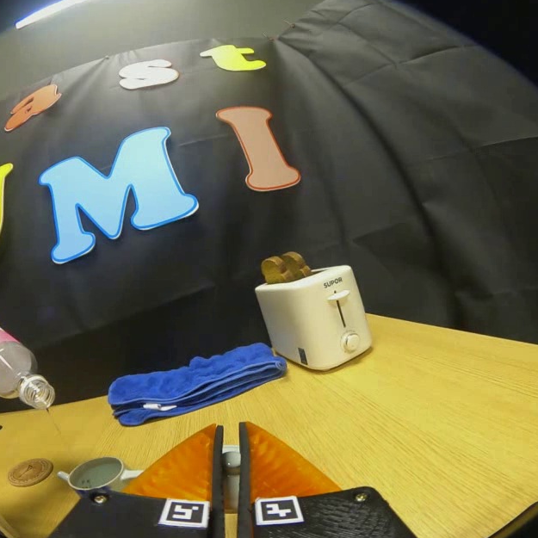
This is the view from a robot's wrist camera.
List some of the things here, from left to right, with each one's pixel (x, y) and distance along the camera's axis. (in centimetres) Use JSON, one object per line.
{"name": "blue towel", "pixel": [134, 399], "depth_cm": 44.2}
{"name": "blue letter M", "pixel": [142, 165], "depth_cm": 59.7}
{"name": "brown letter I", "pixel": [269, 169], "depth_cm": 65.4}
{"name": "white toaster", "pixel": [317, 321], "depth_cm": 39.4}

